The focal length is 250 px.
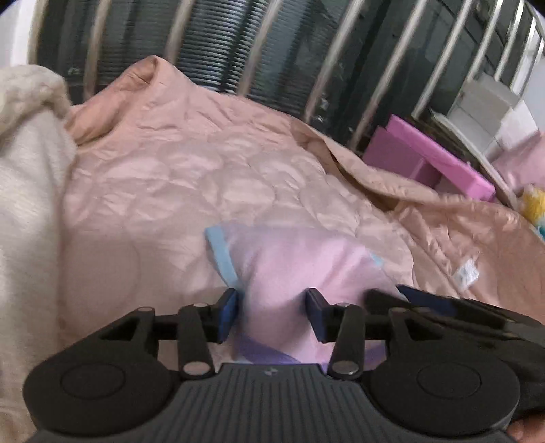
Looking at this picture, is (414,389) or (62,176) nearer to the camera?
(414,389)

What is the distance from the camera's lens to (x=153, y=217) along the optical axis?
198 millimetres

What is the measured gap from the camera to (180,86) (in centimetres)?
31.2

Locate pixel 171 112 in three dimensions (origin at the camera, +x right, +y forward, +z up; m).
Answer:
(-0.147, 0.325, 0.174)

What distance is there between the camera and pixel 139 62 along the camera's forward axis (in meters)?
0.261

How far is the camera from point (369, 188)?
13.55 inches

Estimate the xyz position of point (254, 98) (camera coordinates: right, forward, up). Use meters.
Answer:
(-0.032, 0.415, 0.241)

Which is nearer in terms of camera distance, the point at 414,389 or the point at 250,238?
the point at 414,389

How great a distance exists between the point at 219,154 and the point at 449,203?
32.4 centimetres

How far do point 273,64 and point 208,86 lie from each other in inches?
4.77

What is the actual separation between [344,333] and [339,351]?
1.1 centimetres

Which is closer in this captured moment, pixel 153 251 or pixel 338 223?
pixel 153 251

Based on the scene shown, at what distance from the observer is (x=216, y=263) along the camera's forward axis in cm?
18.6

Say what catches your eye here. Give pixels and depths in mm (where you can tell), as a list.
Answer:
- pink garment (292, 268)
- quilt (190, 171): 266 mm

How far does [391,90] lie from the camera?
448 mm

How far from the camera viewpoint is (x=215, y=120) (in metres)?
0.371

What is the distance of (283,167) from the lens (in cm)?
34.2

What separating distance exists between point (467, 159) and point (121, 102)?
60.3 cm
